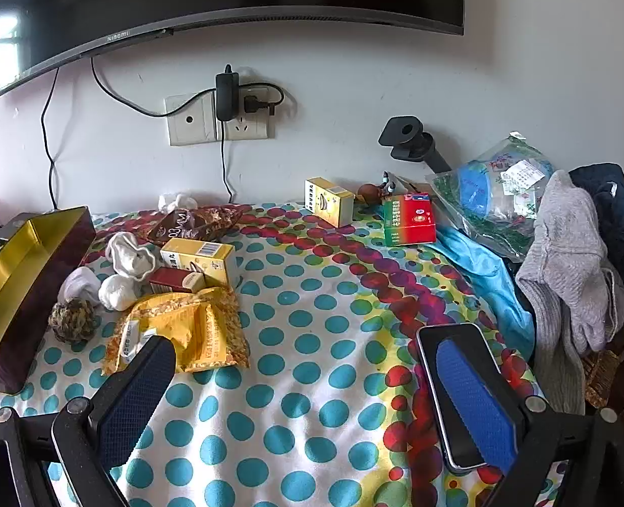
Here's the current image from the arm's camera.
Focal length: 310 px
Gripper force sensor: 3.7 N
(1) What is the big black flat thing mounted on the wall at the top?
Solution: A Xiaomi TV
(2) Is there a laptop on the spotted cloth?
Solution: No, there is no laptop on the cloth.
(3) What's the distance to the spot at (452,352) from the camera position?
Solution: 10 cm from the camera.
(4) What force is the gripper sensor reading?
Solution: 3.7 N
(5) How far from the camera would you say the spot at (370,41) is?
Solution: Its depth is about 40 cm.
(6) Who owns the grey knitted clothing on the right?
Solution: I can't tell from the photo who owns it.
